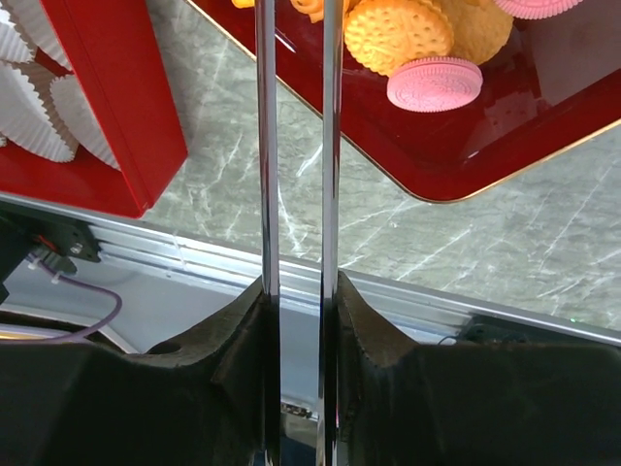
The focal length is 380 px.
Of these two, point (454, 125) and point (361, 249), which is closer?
point (454, 125)

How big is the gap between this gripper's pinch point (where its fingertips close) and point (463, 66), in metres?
0.118

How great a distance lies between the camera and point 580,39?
0.173 m

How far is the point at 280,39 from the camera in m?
0.202

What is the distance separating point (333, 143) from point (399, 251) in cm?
23.3

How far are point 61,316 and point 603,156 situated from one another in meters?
0.734

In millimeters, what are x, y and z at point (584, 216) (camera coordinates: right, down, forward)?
(176, -9, 249)

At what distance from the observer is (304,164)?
0.271 metres

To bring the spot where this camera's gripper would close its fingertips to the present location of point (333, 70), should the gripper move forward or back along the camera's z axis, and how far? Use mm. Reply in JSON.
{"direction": "back", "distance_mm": 52}

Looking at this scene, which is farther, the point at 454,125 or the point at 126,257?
the point at 126,257

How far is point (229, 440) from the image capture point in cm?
7.0

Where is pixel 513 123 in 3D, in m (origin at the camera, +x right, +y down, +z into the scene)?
(0.109, -0.059, 0.210)

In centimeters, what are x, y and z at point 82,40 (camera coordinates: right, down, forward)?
(-10.8, -8.7, 17.3)

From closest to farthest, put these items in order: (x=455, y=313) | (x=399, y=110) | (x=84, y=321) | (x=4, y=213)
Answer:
(x=399, y=110) < (x=455, y=313) < (x=4, y=213) < (x=84, y=321)

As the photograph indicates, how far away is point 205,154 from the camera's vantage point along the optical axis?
0.941 ft

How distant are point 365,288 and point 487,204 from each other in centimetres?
15.2

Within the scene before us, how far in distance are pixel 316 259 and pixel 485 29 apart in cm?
23.5

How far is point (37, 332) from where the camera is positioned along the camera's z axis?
23.62 inches

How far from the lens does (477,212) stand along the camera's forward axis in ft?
0.876

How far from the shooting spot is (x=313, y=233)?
32.8 cm

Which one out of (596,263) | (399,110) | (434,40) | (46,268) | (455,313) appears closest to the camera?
(434,40)

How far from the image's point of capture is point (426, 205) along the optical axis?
273 mm

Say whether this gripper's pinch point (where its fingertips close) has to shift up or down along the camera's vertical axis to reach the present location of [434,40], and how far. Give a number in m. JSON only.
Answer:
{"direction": "up", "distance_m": 0.100}

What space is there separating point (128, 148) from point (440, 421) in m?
0.233

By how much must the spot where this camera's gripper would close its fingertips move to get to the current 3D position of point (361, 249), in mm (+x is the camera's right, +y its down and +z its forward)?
(43, -2, 180)

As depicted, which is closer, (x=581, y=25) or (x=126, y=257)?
(x=581, y=25)

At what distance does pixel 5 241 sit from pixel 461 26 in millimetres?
474
